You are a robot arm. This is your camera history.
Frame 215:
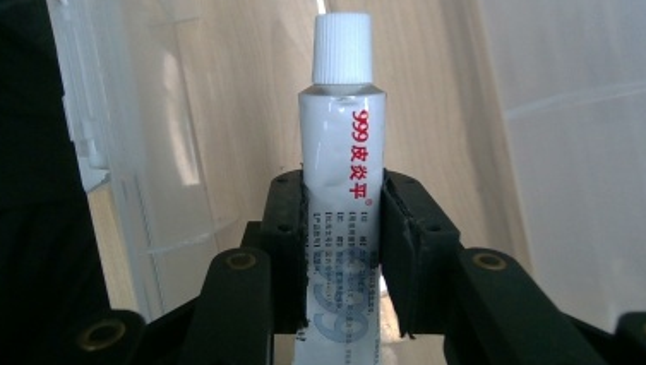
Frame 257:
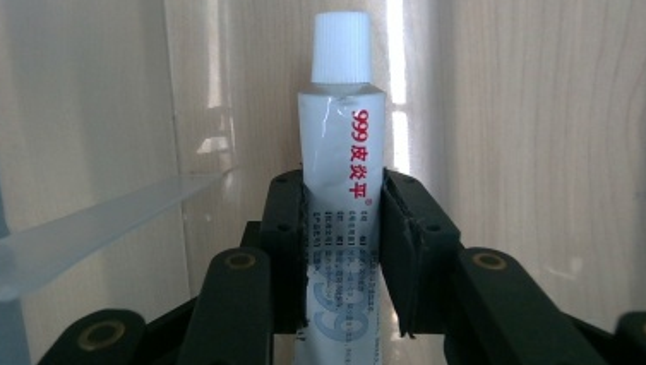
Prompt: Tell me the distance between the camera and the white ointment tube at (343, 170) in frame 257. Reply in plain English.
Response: It's roughly 8.7 cm from the lens.

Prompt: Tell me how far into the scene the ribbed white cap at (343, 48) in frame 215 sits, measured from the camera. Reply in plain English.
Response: 8.8 cm.

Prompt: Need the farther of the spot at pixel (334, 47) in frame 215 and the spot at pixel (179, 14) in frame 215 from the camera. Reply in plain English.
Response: Probably the spot at pixel (179, 14) in frame 215.

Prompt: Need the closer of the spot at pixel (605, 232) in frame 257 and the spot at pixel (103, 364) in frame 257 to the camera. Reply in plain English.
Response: I'd say the spot at pixel (103, 364) in frame 257.

